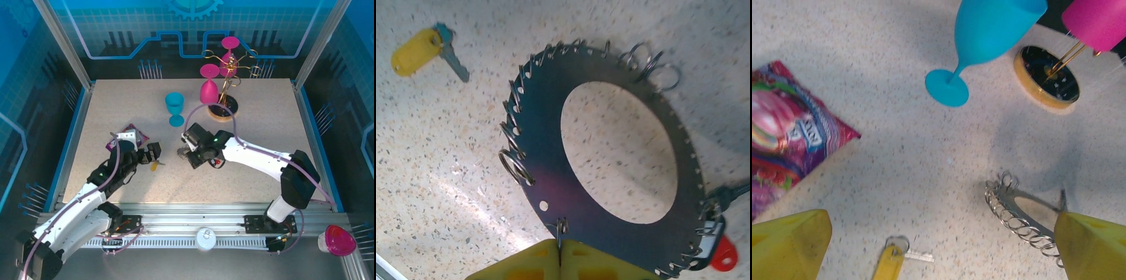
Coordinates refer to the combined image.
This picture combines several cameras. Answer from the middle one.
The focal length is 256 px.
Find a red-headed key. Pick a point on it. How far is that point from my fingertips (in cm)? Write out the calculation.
Where the fingertips would meet: at (560, 252), depth: about 9.3 cm
Red-headed key: at (718, 251), depth: about 18.6 cm
Ahead = object depth - fingertip depth = 18.6 - 9.3 = 9.3 cm
Right of the fingertips: about 11.8 cm
Down from the fingertips: about 3.4 cm
Distance = sqrt(ahead^2 + right^2 + down^2) = sqrt(9.3^2 + 11.8^2 + 3.4^2) = 15.4 cm
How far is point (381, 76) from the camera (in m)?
0.21
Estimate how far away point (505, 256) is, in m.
0.20
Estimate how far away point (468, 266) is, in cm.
20.9
